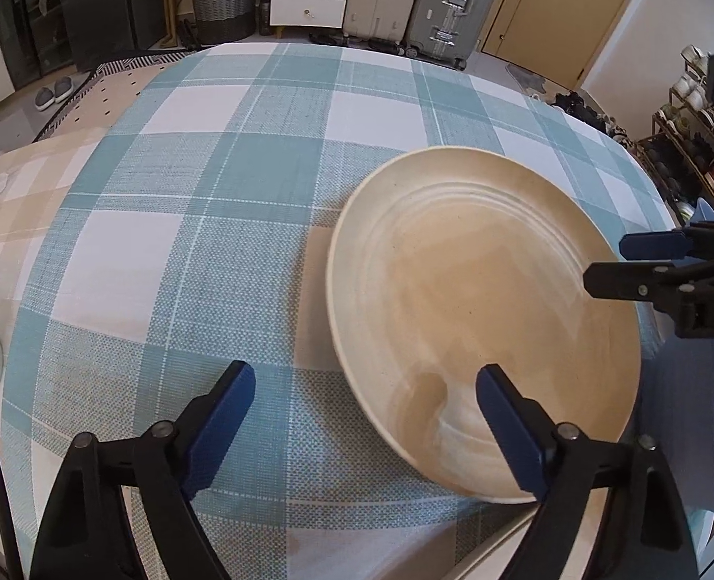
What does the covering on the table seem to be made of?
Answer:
It seems to be made of woven fabric.
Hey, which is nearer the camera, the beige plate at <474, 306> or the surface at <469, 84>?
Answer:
beige plate at <474, 306>
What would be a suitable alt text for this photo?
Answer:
A robot gripper reaches toward a plate on a checked tablecloth, with a room in the background.
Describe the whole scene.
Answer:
A round beige plate is tilted up on a table covered with a teal-and-white checked cloth, with black gripper fingers with blue pads in the foreground. Behind the table are suitcases, a wooden-coloured door and a rack of shoes against the wall. A pair of slippers lies on the floor at the far left.
